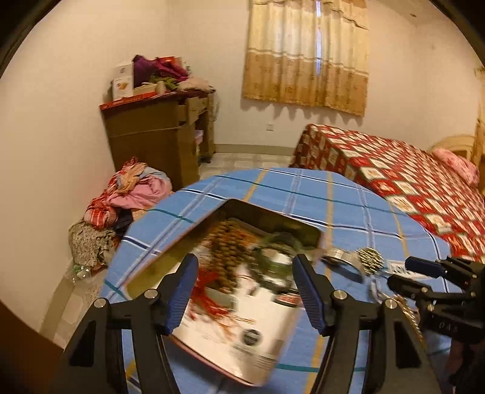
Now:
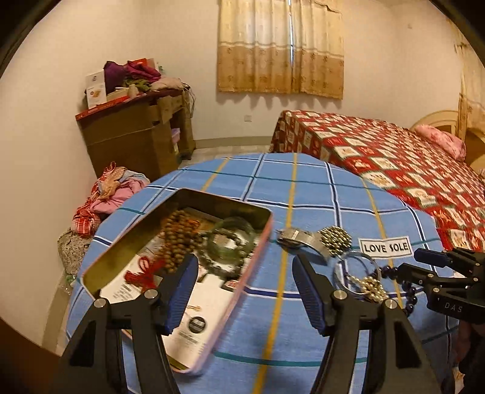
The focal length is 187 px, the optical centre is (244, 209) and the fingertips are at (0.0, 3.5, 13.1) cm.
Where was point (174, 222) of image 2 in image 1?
[225, 232]
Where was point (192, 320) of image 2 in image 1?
[246, 332]
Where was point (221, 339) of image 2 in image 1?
[282, 352]
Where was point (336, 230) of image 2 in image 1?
[371, 251]
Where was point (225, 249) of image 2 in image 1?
[278, 264]
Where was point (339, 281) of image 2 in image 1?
[374, 298]
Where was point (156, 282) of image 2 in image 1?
[207, 293]
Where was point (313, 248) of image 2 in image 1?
[354, 267]
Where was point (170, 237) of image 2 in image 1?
[222, 248]
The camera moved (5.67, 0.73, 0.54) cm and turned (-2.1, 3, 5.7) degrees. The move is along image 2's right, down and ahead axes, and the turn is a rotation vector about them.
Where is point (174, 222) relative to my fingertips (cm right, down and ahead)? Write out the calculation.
In image 1: (225, 232)
Lens distortion: too large to triangulate
Depth ≈ 23.4 cm
Right of the camera ≈ -9.2 cm
Down from the camera ≈ 1.7 cm
Offset = (right, down, depth) - fingertips = (-9.2, 1.7, 23.4) - (0.0, 3.5, 13.1) = (-9.2, -1.8, 10.3) cm
Between the fingers? no
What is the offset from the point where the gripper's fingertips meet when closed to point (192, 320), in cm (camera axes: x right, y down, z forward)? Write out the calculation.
In image 1: (246, 332)
Lens distortion: too large to triangulate
Depth ≈ 15.6 cm
Right of the camera ≈ -5.1 cm
Down from the camera ≈ 11.0 cm
Offset = (right, down, depth) - fingertips = (-5.1, 11.0, 15.6) - (0.0, 3.5, 13.1) = (-5.1, 7.5, 2.5) cm
Between the fingers? no
